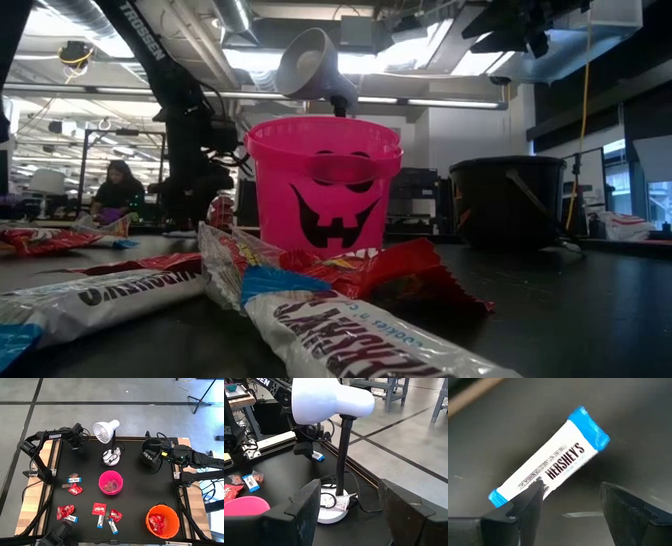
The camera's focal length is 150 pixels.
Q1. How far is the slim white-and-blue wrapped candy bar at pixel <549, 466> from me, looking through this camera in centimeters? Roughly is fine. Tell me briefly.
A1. Looks like 10cm.

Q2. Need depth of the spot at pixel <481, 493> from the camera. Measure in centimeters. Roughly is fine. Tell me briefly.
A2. Somewhere near 11cm.

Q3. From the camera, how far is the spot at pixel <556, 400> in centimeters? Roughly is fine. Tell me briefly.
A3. 10cm, roughly.

